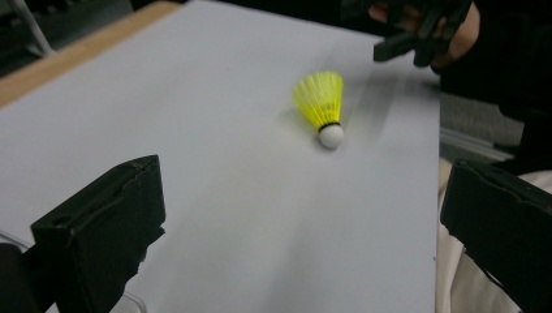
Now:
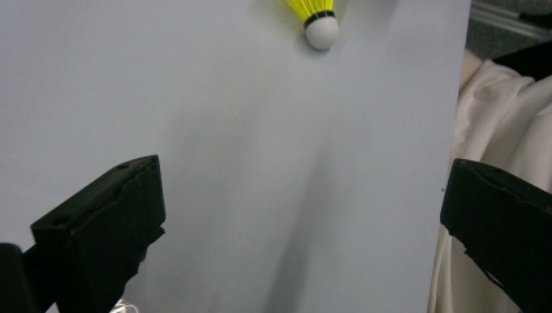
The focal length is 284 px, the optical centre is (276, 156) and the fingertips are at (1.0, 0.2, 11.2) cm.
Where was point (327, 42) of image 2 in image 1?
[334, 143]
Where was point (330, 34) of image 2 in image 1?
[337, 137]
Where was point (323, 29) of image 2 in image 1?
[332, 133]
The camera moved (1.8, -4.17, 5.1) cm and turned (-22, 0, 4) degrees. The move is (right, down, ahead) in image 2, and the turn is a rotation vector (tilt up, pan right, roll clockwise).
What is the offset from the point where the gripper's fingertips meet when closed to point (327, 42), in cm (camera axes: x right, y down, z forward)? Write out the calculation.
Match in image 1: (334, 143)
Lens distortion: small
With the camera's turn undone = (334, 143) rotated by (22, 0, -4) degrees = (335, 21)
Shift in y = 21 - 42 = -21 px
Pixels from centre = 21 - 156 = -135 px
Depth = (focal length * move down - pixels from centre * move ahead) / shift = (284 * (-4.17) - (-135) * 5.1) / (-21) = (-1184.28 - (-688.5)) / (-21) = -495.78 / (-21) = 23.6 cm
Right of the camera = (x - centre x) * depth / focal length = (327 - 276) * 23.6 / 284 = 4.2 cm
Down from the camera = (y - centre y) * depth / focal length = (42 - 156) * 23.6 / 284 = -9.5 cm
Offset = (right, down, depth) - fingertips = (4.2, -9.5, 23.6) - (1.0, 0.2, 11.2) = (3.2, -9.7, 12.4) cm
If I closed now, would that point be between the fingertips? no
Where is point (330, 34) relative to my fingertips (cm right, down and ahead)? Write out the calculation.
Match in image 1: (337, 137)
Lens distortion: small
With the camera's turn undone = (337, 137) rotated by (22, 0, -4) degrees = (338, 14)
Shift in y = 14 - 34 = -20 px
Pixels from centre = 14 - 156 = -142 px
Depth = (focal length * move down - pixels from centre * move ahead) / shift = (284 * (-4.17) - (-142) * 5.1) / (-20) = (-1184.28 - (-724.2)) / (-20) = -460.08 / (-20) = 23.0 cm
Right of the camera = (x - centre x) * depth / focal length = (330 - 276) * 23.0 / 284 = 4.4 cm
Down from the camera = (y - centre y) * depth / focal length = (34 - 156) * 23.0 / 284 = -9.9 cm
Offset = (right, down, depth) - fingertips = (4.4, -9.9, 23.0) - (1.0, 0.2, 11.2) = (3.4, -10.1, 11.8) cm
If I closed now, would that point be between the fingertips? no
